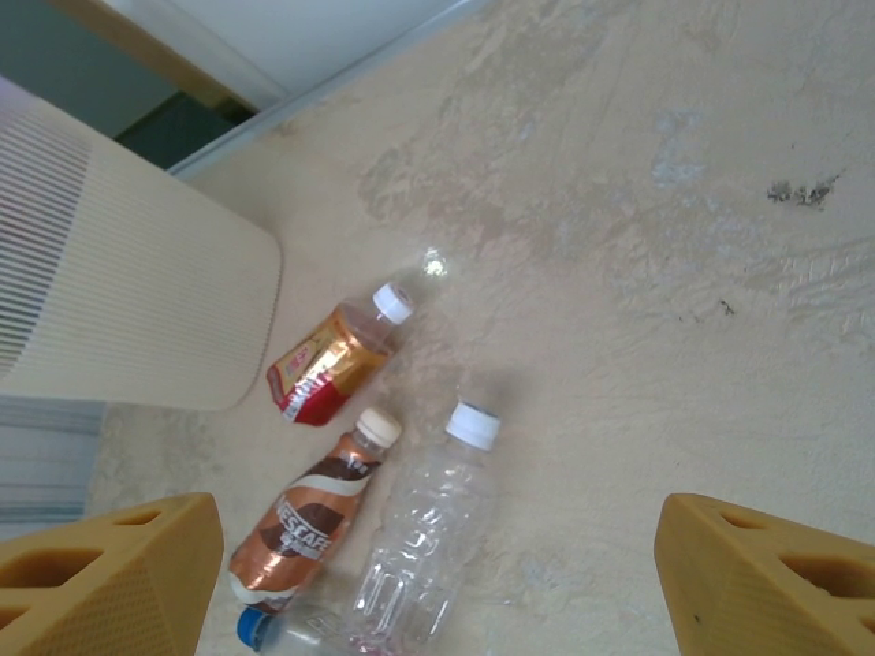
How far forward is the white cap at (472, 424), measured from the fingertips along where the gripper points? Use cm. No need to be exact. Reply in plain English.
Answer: The white cap at (472, 424) lies ahead of the gripper tips, along the gripper axis, by 20 cm.
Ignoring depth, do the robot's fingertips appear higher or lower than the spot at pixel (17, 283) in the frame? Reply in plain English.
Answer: The robot's fingertips are lower in the frame.
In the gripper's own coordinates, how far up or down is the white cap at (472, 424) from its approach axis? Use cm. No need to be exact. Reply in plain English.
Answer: For the arm to point straight at the white cap at (472, 424), its up/down shift in the gripper's frame is 13 cm down.
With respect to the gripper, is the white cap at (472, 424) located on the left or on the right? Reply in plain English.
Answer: To line up with the white cap at (472, 424), the gripper must shift right.
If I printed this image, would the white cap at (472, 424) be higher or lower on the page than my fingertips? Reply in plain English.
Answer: The white cap at (472, 424) is higher in the image.
